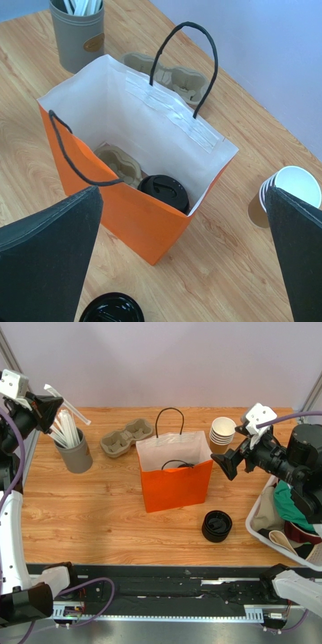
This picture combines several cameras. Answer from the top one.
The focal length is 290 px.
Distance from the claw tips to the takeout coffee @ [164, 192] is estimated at 307 millimetres.
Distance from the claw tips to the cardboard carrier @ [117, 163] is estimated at 412 millimetres.
